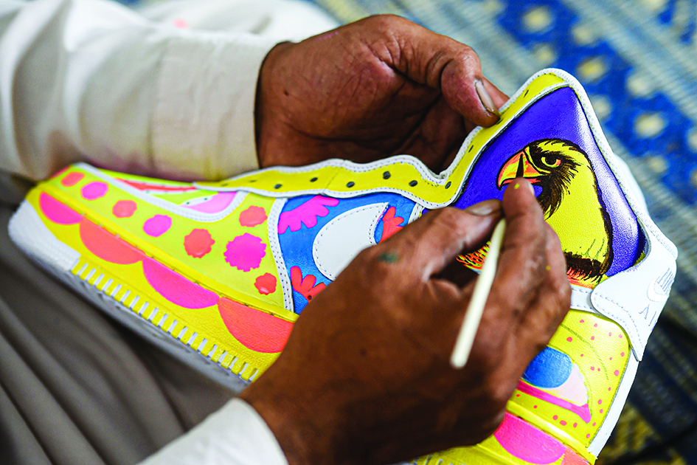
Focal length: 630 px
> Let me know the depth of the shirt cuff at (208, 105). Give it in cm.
32.0 centimeters from the camera.
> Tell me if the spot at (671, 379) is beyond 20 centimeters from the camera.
yes
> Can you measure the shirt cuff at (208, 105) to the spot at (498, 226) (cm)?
~17.9 centimeters
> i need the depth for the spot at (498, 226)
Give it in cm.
About 20.4 centimeters.
